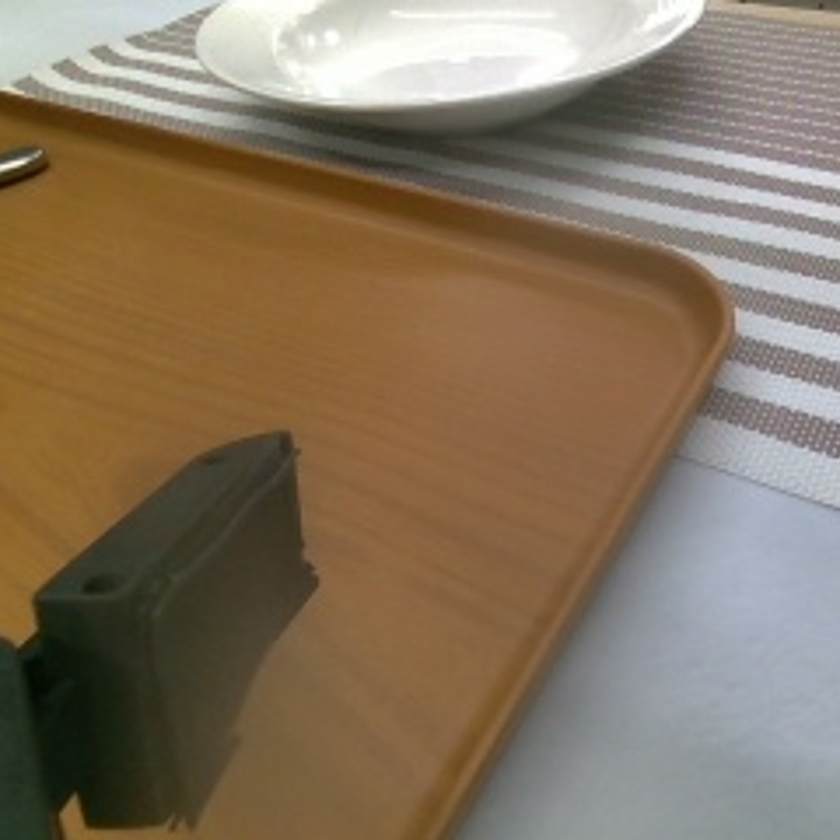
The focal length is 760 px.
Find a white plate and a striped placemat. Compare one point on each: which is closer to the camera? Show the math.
White plate: pixel (411, 64), depth ≈ 34.6 cm
Striped placemat: pixel (824, 155), depth ≈ 27.2 cm
Compare the depths: 27.2 < 34.6
Answer: striped placemat
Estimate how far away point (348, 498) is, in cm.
17.0
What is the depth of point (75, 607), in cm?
6.3
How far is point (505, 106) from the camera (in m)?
0.267
